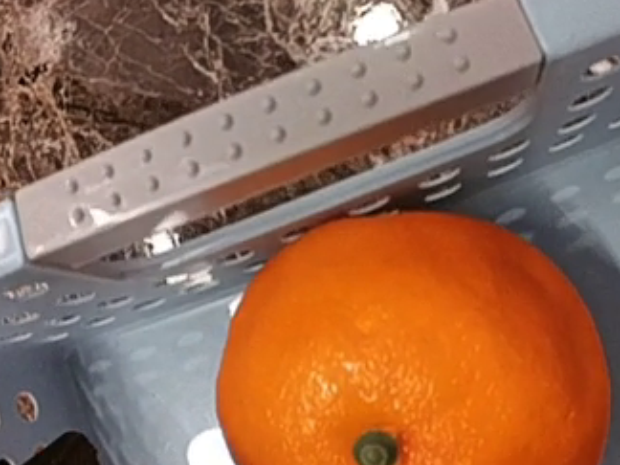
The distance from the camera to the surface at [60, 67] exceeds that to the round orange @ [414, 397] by 0.10 m.
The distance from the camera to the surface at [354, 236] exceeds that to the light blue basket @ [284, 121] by 0.03 m.
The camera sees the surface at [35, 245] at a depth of 0.09 m.
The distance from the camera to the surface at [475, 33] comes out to 0.08 m.
